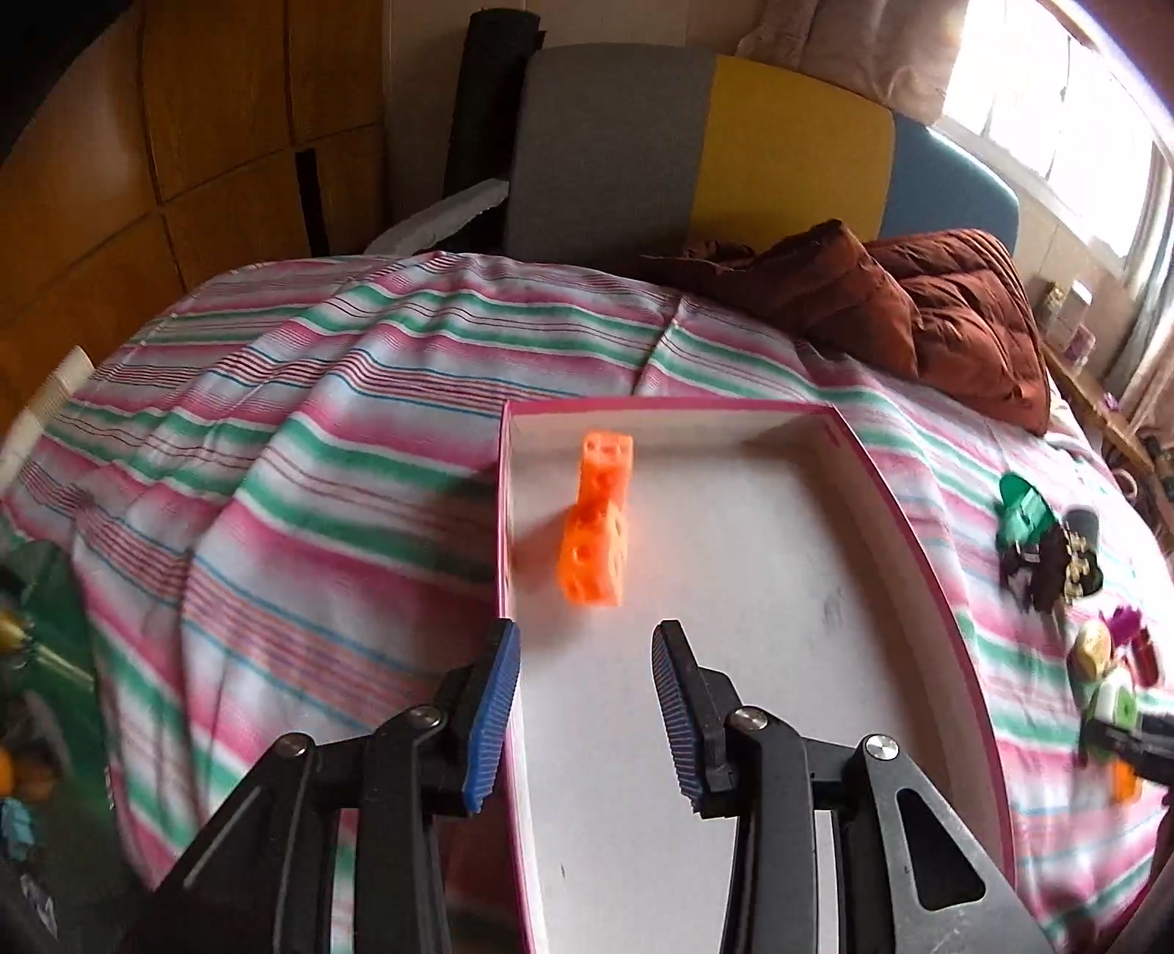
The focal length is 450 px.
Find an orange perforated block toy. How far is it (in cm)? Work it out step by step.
Pixel: (599, 525)
Edge pixels: (586, 606), (605, 431)
Span in pixels = √((605 - 586)² + (606 - 431)²) = 176 px
Real span ≈ 7.1 cm
Distance = focal length × real span / span in pixels = 450 × 7.1 / 176 = 18.2 cm
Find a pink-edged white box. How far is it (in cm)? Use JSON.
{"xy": [734, 529], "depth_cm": 20.8}
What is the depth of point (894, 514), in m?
0.19
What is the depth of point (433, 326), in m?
0.31
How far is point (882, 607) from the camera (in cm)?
18.3
